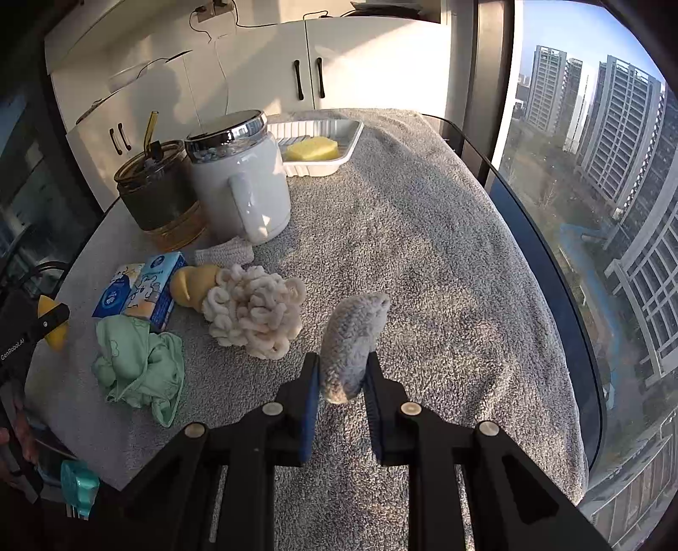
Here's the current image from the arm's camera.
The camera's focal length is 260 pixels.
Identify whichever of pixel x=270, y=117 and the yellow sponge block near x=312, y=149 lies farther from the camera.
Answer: pixel x=270, y=117
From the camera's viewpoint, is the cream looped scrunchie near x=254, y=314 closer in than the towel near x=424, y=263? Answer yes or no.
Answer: yes
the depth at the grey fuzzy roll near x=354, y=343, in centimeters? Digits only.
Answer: 10.8
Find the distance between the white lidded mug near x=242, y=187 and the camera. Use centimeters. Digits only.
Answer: 17.1
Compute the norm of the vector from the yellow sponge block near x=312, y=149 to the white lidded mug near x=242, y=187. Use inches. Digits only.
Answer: 7.5
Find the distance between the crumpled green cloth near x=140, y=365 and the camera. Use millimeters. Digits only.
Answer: 126
